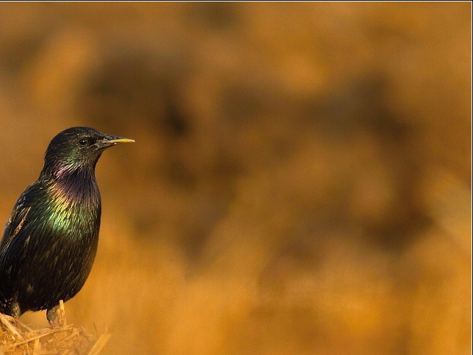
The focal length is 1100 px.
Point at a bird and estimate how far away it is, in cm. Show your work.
Position in the image: (51, 229)
Endpoints: (15, 317), (92, 128)
Span in the image = √((92 - 15)² + (317 - 128)²) = 204 px
Real span ≈ 17.0 cm
Distance from the camera = focal length · real span / span in the image = 1100 · 17.0 / 204 = 91.7 cm
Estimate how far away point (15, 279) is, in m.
0.922
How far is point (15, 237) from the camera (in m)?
0.916
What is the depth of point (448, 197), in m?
0.513
